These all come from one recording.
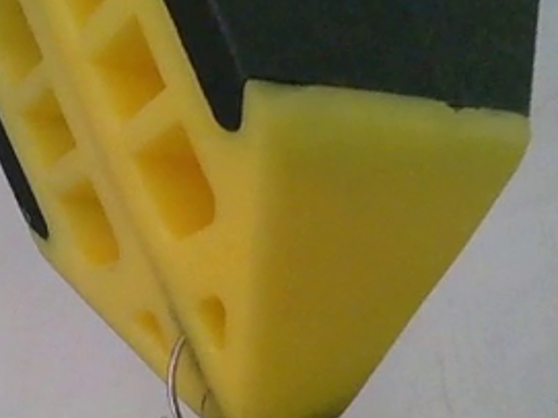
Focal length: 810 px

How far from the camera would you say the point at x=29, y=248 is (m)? 0.426m
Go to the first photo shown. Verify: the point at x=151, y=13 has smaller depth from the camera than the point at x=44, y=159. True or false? true
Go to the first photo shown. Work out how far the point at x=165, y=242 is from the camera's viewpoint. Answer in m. 0.081m
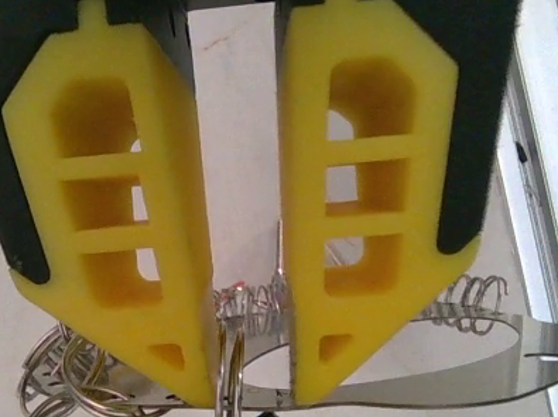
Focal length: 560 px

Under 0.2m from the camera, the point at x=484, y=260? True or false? false
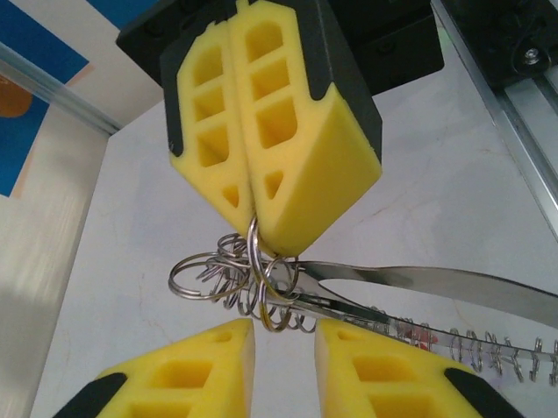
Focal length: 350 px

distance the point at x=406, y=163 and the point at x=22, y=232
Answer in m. 0.673m
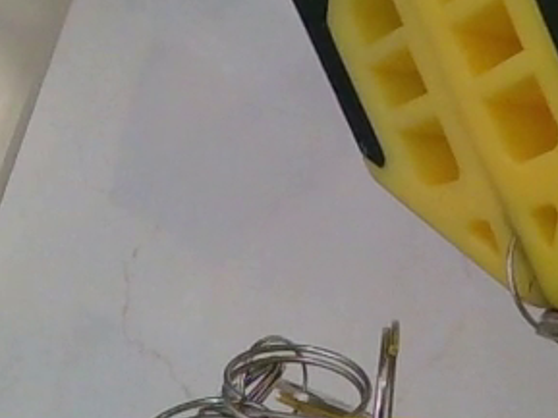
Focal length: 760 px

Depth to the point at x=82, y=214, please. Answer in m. 0.607m
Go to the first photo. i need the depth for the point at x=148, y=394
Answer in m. 0.342m
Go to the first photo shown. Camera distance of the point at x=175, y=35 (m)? 0.071m
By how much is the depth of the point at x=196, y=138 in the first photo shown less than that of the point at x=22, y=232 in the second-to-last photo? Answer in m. 0.559m
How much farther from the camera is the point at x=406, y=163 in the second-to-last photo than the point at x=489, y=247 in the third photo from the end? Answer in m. 0.065m
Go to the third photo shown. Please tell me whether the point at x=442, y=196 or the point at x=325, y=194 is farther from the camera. the point at x=442, y=196
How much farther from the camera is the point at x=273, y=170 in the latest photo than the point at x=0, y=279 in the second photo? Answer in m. 0.170m
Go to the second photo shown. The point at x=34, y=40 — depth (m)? 0.065m
